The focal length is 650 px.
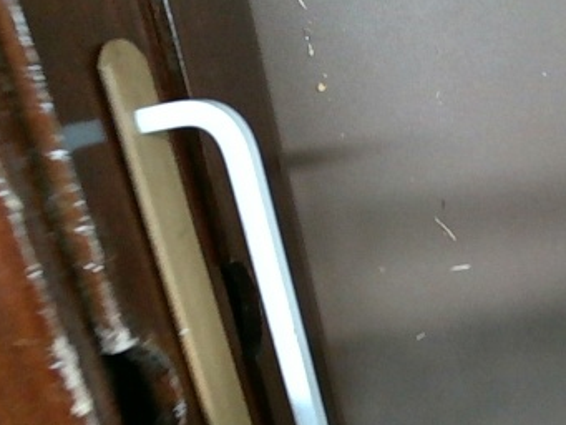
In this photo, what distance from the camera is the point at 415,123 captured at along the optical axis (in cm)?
33.5

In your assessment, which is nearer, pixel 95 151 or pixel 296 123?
pixel 95 151

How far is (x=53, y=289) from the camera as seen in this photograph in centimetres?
16.4

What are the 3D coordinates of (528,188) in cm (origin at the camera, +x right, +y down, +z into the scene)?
(13.0, -1.3, 32.8)

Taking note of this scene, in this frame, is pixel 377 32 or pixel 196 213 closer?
pixel 196 213

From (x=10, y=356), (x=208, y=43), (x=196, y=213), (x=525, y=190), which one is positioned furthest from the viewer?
(x=525, y=190)

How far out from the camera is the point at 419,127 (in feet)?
1.10

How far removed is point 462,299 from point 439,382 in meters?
0.05

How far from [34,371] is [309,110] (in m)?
0.22

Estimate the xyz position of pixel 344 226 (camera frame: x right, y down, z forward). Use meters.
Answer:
(0.035, 0.008, 0.357)

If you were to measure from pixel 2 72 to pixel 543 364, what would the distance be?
12.09 inches

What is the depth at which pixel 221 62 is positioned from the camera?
28.1 centimetres

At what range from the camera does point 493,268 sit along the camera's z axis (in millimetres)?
342

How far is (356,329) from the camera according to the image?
0.37 meters

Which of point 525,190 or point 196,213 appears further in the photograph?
point 525,190

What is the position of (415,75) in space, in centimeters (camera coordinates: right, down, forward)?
(6.9, -7.0, 32.9)

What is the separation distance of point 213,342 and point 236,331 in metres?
0.02

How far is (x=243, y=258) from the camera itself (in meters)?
0.24

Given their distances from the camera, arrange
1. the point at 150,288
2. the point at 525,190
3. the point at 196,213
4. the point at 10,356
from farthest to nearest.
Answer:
the point at 525,190, the point at 196,213, the point at 150,288, the point at 10,356

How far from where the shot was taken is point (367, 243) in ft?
1.17

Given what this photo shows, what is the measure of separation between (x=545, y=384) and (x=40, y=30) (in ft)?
1.02

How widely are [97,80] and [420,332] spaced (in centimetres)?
24.1

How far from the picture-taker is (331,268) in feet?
1.19
